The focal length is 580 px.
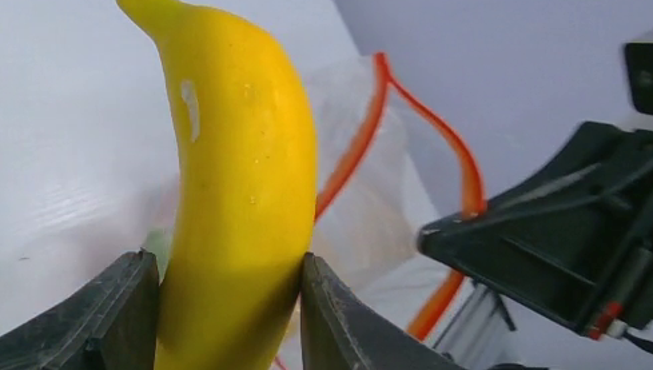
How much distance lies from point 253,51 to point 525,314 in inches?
33.93

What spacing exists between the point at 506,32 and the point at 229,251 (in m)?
0.74

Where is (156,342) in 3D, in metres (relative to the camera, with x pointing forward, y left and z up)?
(0.131, 0.040, -0.037)

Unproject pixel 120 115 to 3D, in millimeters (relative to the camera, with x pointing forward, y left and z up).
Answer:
(484, 178, 60)

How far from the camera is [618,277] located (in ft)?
0.93

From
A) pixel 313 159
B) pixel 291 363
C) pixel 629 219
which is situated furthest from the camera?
pixel 291 363

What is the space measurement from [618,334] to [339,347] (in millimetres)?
244

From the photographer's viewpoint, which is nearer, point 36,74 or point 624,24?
point 36,74

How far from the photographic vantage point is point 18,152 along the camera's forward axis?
397 millimetres

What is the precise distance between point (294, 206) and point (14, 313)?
0.31m

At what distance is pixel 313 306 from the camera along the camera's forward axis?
11.1cm

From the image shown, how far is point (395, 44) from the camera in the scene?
86.0 cm

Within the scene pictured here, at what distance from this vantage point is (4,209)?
0.38 metres

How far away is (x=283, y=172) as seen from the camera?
0.13 metres

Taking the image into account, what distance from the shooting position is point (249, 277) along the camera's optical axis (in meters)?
0.13

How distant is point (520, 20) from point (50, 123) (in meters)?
0.60

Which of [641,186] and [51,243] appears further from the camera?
[51,243]

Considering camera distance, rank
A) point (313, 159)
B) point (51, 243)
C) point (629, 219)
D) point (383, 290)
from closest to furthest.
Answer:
point (313, 159) < point (629, 219) < point (51, 243) < point (383, 290)

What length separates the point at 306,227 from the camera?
0.14 m

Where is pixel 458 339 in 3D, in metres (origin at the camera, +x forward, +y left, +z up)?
(0.777, -0.168, -0.202)

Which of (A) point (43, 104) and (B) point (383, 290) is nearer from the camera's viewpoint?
(A) point (43, 104)

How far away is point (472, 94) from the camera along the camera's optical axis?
0.83 m

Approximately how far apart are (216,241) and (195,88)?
3.7 cm
